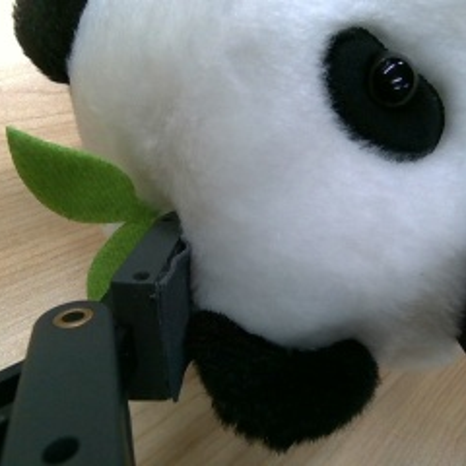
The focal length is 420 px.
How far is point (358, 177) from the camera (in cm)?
8.3
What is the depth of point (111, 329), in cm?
6.6
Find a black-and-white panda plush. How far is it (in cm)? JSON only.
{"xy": [342, 131], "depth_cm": 8.2}
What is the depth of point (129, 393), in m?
0.077
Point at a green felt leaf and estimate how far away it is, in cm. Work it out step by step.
Pixel: (80, 185)
Edges: (14, 160), (151, 215)
Size in the image = √((151 - 14)² + (215 - 160)²) = 148 px
True size ≈ 3.3 cm
Depth = focal length × true size / size in the image = 420 × 3.3 / 148 = 9.4 cm
